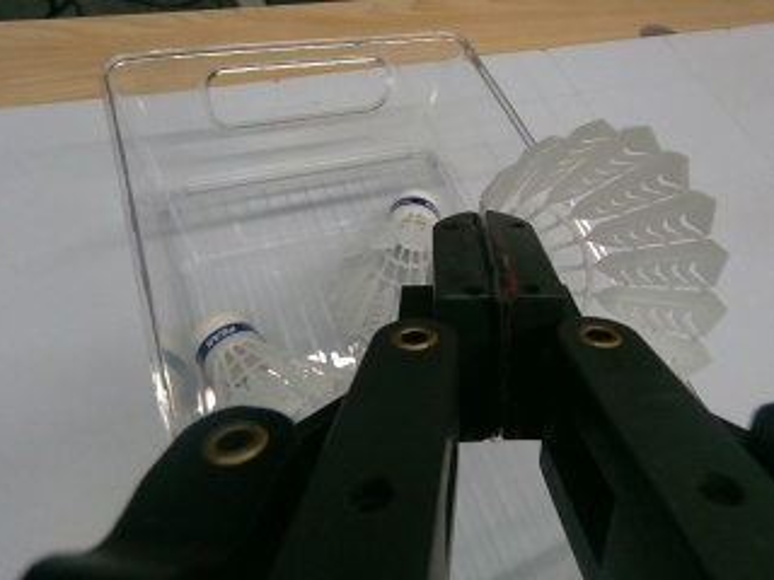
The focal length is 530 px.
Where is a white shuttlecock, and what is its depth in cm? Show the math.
Position in the image: (390, 267)
Edges: (339, 327), (439, 209)
Span in the image = sqrt((439 - 339)^2 + (327 - 209)^2) = 155 px
Real span: about 7.5 cm
Depth = focal length * real span / span in the image = 530 * 7.5 / 155 = 25.6 cm
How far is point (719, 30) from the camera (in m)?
0.462
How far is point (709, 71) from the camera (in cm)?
42.6
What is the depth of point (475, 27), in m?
0.411
